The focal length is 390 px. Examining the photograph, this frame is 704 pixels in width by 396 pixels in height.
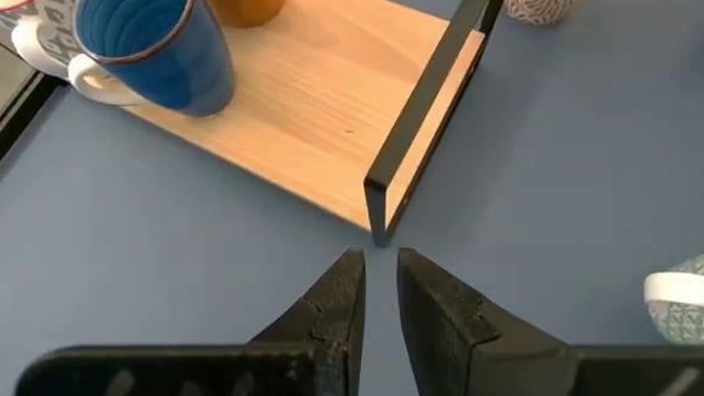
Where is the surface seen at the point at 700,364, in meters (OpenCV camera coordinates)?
(0.032, 0.015, 0.036)

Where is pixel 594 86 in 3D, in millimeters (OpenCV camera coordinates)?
(220, -101, 356)

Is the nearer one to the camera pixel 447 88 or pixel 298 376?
pixel 298 376

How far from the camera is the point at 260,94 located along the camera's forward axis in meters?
0.343

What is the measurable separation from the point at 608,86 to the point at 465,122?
13.1cm

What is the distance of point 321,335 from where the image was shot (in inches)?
2.39

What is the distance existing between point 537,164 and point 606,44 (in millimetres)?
139

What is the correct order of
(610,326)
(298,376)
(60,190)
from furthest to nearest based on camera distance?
(60,190)
(610,326)
(298,376)

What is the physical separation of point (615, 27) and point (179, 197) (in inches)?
17.57

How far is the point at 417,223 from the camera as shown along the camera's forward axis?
0.343m

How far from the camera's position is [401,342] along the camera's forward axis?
319 millimetres

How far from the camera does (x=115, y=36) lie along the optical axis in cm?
28.5

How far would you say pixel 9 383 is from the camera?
34.9cm

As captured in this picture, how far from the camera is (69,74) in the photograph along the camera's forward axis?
27.4 cm

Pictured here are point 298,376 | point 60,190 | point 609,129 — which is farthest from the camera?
point 60,190

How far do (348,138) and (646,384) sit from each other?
11.66 inches

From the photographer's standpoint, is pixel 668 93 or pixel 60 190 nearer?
pixel 668 93

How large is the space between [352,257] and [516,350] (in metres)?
0.049

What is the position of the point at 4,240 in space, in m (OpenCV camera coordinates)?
(-0.356, 0.044, 0.389)

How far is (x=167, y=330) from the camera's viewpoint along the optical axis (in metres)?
0.344

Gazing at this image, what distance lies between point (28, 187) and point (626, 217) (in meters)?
0.574

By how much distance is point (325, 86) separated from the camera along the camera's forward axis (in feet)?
1.111
